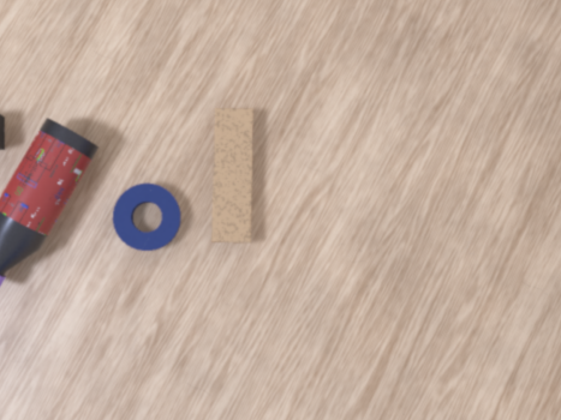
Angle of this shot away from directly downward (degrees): 7
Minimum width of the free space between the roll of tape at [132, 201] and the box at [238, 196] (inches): 1.3
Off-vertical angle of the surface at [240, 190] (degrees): 90
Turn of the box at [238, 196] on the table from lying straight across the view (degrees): 89
